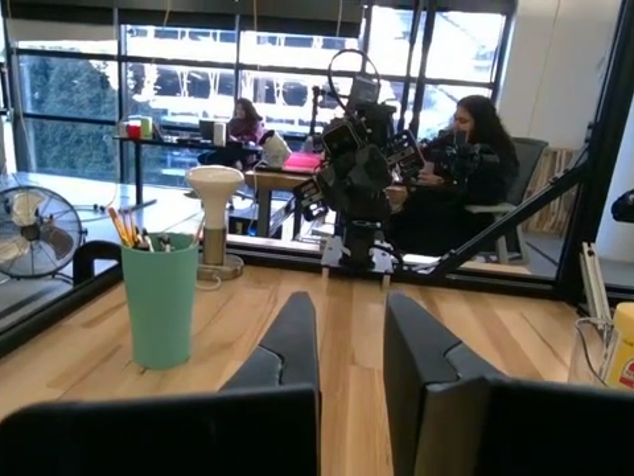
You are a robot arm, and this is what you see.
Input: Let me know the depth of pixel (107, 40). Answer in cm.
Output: 430.1 centimetres
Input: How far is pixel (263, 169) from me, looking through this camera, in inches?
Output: 84.0 inches
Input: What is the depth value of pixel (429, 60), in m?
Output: 3.879 metres
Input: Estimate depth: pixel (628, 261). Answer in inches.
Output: 148.7 inches
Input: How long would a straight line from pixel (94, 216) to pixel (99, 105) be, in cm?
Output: 130.3 centimetres
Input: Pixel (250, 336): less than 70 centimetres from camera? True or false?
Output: true
